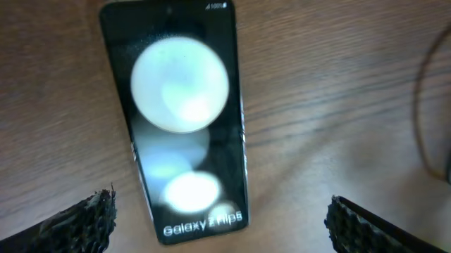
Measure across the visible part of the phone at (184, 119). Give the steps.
Actual size ≈ 7.5 cm
Opposite edges: (127, 124), (243, 114)
Size in pixels = √((243 - 127)² + (124 - 114)²) = 116 px
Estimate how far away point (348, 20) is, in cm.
15.4
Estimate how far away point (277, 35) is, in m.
0.148
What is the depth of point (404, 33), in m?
0.164
